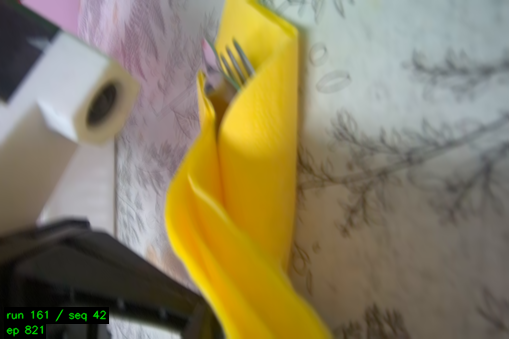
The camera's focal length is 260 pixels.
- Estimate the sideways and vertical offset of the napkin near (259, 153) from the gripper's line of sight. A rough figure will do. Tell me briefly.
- Just 0 inches right and 2 inches up.
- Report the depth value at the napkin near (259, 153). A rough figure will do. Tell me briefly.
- I'd estimate 4 inches.
